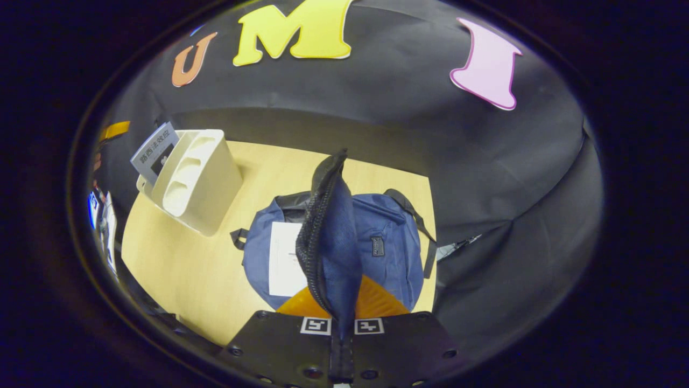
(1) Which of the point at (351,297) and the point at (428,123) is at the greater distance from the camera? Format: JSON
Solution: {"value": "point at (428,123)"}
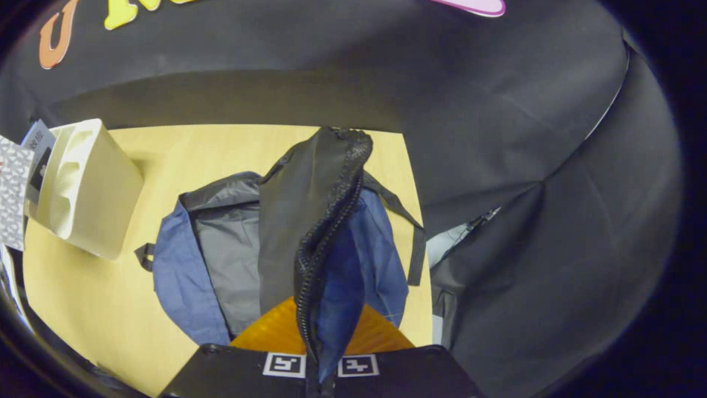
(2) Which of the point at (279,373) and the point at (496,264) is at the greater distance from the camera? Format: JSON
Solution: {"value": "point at (496,264)"}
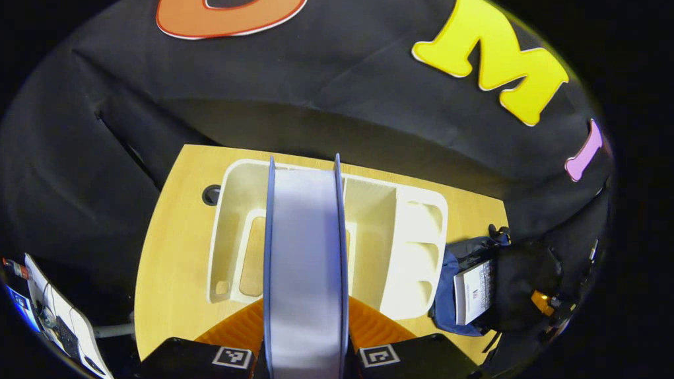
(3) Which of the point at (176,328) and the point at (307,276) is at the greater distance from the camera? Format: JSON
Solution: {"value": "point at (176,328)"}
